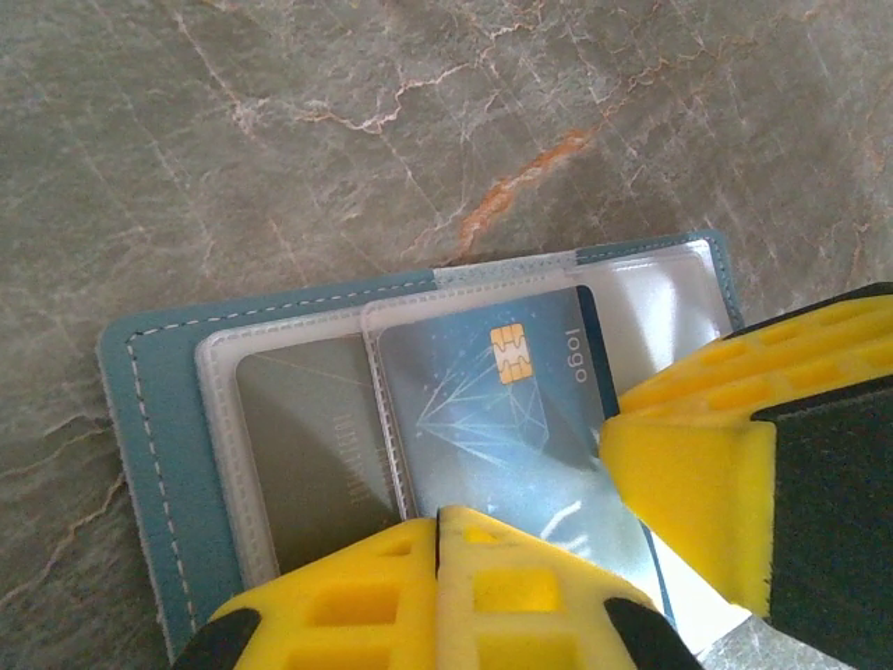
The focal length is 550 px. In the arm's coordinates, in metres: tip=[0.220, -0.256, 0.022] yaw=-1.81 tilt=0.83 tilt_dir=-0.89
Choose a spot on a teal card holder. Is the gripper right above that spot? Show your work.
Teal card holder: pixel (140, 419)
Going straight down, the gripper lands at: (409, 529)
Gap right in the picture ≈ -0.047 m
Gap up in the picture ≈ 0.020 m
Picture right, in the arm's axes = (cos(yaw), sin(yaw)) = (cos(-1.81), sin(-1.81)) = (-0.237, -0.972)
Picture up, in the arm's axes = (-sin(yaw), cos(yaw)) = (0.972, -0.237)
Move = gap right × picture right + gap up × picture up = -0.047 × (-0.237, -0.972) + 0.020 × (0.972, -0.237) = (0.031, 0.041) m
New position = tip + move = (0.220, -0.256) + (0.031, 0.041) = (0.251, -0.215) m
Distance to move = √(0.031² + 0.041²) = 0.051 m
Lined up (within 0.02 m)? 0.051 ≥ 0.02, so no
